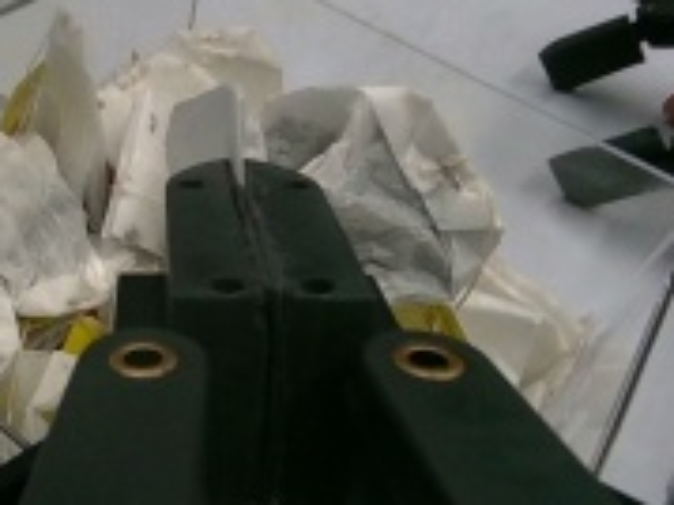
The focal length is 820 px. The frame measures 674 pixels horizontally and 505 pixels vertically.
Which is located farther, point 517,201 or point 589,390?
point 517,201

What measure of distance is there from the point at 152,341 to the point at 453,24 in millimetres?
402

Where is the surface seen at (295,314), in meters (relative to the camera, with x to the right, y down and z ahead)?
(-0.004, 0.006, 0.081)

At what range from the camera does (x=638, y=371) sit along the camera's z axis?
0.15 meters

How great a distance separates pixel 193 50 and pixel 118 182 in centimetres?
5.0

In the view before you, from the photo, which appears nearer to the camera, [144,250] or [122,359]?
[122,359]

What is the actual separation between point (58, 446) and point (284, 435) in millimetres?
29

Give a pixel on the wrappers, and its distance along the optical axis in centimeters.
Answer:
[5, 201], 18.5 centimeters

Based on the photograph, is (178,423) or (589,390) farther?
(589,390)

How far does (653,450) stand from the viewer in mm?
152

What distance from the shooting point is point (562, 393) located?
0.20 m

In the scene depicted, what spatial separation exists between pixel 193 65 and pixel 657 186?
11.8 centimetres

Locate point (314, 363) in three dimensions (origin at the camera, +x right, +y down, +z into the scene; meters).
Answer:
(-0.003, 0.011, 0.083)

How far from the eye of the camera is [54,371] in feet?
0.54

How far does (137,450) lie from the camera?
0.06 m

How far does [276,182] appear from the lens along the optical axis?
0.11 meters

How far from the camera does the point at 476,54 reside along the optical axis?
429 mm

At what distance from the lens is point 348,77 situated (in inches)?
8.80
